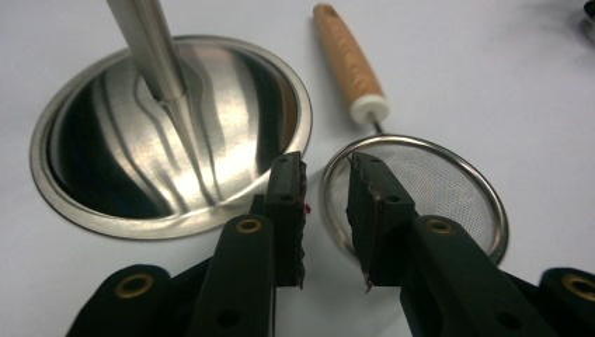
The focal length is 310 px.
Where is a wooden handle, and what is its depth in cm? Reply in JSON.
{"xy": [366, 101], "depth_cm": 14.7}
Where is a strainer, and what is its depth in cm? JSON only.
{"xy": [451, 191], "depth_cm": 15.1}
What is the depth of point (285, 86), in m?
0.183
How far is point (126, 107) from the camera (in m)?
0.166
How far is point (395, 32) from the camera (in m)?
0.226
